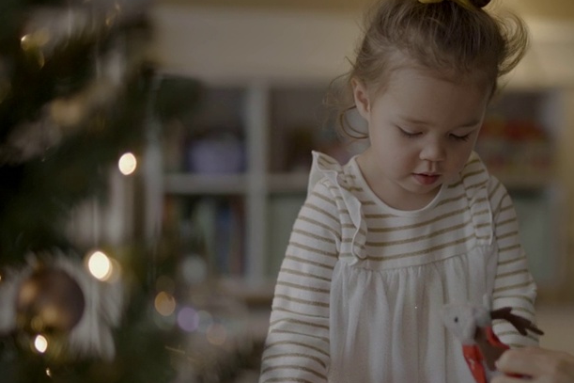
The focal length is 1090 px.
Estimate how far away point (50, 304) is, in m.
0.606
